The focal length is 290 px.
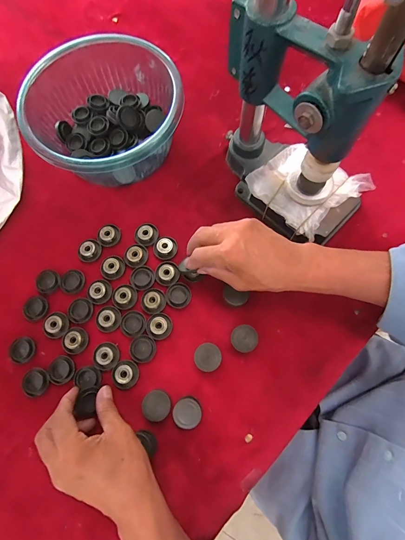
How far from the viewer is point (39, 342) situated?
381 mm

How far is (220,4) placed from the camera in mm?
539

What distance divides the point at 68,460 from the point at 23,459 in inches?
4.67

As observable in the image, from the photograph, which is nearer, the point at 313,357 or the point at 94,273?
the point at 313,357

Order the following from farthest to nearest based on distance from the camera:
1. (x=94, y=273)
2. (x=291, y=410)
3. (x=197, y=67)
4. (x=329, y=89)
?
(x=197, y=67)
(x=94, y=273)
(x=291, y=410)
(x=329, y=89)

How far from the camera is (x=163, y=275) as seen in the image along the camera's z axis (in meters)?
0.39

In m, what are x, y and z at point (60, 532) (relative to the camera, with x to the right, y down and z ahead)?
(-0.155, 0.286, 0.317)

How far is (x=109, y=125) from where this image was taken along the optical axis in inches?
17.50

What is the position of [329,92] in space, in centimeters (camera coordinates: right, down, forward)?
(10.8, -15.1, 24.8)

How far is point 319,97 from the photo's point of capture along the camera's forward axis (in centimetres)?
24.9

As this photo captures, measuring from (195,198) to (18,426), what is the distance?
37.4 centimetres

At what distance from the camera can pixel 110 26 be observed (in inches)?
21.24

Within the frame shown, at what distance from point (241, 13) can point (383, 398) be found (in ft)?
1.46

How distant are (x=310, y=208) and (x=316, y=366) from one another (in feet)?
0.66

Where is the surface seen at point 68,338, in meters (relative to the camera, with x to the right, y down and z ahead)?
(-0.169, 0.086, 0.367)

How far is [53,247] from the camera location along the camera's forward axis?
0.42 m

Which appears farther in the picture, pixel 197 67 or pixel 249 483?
pixel 197 67

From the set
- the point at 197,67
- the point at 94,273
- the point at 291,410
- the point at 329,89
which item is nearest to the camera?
the point at 329,89

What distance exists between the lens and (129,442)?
29.9 centimetres

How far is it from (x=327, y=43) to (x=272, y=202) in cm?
18.2

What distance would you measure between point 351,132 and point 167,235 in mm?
249

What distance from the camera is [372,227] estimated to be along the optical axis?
1.336 ft
